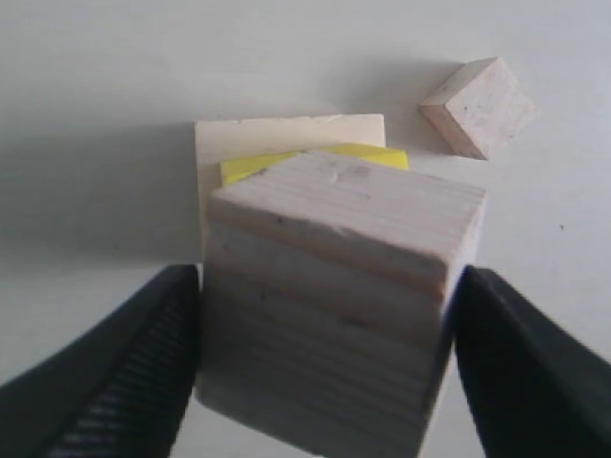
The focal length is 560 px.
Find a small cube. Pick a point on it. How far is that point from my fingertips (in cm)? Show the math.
Where the fingertips would meet: at (336, 308), depth ≈ 12.0 cm
Small cube: at (480, 109), depth ≈ 29.1 cm
Ahead = object depth - fingertip depth = 29.1 - 12.0 = 17.1 cm
Right of the fingertips ≈ 7.7 cm
Down from the fingertips ≈ -5.7 cm
Distance = sqrt(ahead^2 + right^2 + down^2) = sqrt(17.1^2 + 7.7^2 + (-5.7)^2) = 19.6 cm
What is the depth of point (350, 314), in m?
0.10
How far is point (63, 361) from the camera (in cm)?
7.9
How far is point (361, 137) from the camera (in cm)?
23.9
